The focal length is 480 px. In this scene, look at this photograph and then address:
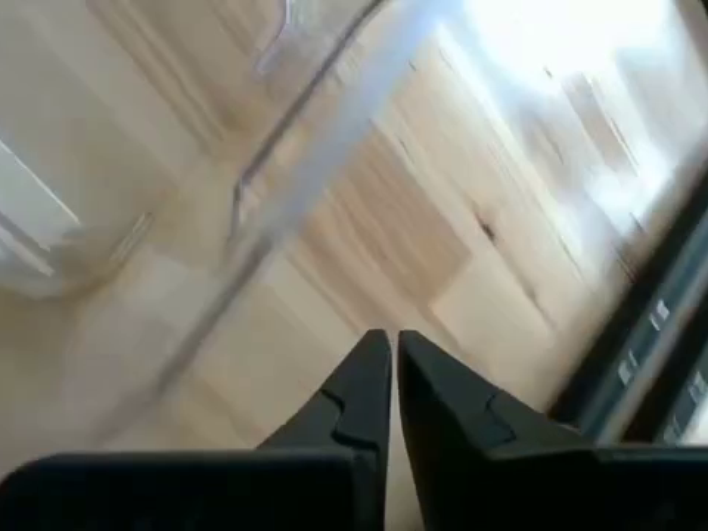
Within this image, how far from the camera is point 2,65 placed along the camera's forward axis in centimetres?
14.3

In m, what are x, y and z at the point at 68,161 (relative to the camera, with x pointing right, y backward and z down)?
(-0.091, -0.151, -0.033)

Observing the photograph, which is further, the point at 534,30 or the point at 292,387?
the point at 534,30

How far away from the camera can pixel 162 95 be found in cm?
16.4

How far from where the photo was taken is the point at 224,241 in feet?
0.571

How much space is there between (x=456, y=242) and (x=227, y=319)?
0.112 meters

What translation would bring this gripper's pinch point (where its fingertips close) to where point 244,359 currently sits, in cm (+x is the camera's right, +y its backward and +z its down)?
(-5.2, -6.8, 1.6)

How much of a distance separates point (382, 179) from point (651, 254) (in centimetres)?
20.1

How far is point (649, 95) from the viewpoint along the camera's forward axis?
0.979ft

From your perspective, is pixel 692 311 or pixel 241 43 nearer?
pixel 241 43

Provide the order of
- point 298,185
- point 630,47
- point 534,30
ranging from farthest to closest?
point 630,47 → point 534,30 → point 298,185

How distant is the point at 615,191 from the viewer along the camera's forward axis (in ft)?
0.931

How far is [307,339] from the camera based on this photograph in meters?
0.189

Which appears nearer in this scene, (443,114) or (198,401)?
(198,401)

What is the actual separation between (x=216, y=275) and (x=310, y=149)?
0.062 m

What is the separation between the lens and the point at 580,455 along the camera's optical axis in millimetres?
37

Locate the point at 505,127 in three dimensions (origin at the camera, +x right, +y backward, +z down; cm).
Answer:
(7.6, -24.1, -7.0)

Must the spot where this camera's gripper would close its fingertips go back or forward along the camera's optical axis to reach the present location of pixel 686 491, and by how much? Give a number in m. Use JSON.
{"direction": "back", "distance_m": 0.074}

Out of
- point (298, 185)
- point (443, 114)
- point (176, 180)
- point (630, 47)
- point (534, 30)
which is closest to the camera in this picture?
point (176, 180)

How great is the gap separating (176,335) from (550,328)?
192 mm

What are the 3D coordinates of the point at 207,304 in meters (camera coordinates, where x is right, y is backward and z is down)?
(-0.053, -0.171, 0.014)

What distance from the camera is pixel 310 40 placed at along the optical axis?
7.50 inches

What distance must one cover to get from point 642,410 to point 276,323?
226 millimetres

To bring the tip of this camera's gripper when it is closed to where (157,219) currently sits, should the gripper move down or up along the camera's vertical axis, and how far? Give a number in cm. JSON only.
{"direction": "up", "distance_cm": 3.5}

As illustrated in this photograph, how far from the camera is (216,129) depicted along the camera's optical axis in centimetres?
17.3

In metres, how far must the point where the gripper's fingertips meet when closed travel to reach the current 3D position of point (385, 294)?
0.098
